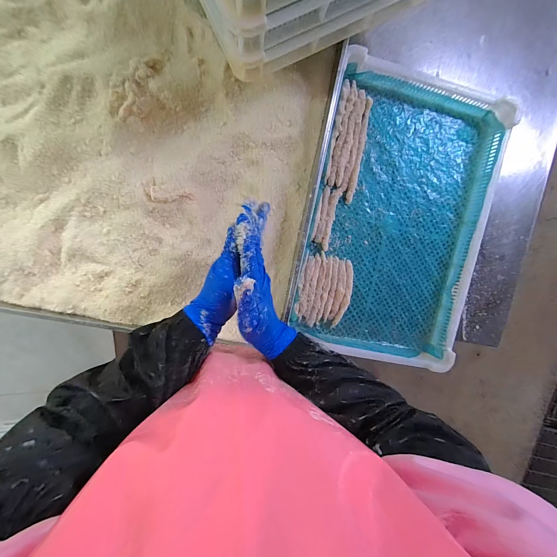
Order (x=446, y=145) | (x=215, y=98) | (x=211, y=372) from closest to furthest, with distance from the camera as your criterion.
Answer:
(x=211, y=372)
(x=215, y=98)
(x=446, y=145)

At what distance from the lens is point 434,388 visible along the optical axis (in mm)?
1844

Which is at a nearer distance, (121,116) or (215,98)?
(121,116)

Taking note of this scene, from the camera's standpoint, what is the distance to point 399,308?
61.8 cm

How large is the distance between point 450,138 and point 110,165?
71.2cm

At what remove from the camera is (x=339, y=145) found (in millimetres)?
556

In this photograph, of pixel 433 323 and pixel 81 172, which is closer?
pixel 81 172

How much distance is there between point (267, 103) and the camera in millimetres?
527

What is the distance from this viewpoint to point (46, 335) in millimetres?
1366

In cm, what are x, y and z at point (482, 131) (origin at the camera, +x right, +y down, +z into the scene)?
(46.1, -33.2, 59.5)

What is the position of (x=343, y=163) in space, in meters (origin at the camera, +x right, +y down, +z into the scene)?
(0.138, -0.242, 0.556)

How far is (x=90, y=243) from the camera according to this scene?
1.647ft

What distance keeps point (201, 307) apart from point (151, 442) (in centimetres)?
15.3

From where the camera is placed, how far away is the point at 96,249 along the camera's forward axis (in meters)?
0.503

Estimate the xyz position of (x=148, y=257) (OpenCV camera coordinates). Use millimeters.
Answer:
(-252, -41, 512)

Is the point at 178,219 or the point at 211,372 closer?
the point at 211,372

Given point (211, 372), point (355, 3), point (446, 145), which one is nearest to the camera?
point (211, 372)

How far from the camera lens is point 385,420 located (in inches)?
13.10

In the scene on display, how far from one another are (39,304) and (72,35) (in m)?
0.495

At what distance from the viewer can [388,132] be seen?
577 millimetres

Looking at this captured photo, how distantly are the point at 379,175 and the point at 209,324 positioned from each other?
488 millimetres

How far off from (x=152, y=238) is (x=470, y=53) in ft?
2.640

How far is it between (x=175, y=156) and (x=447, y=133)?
59.3 cm
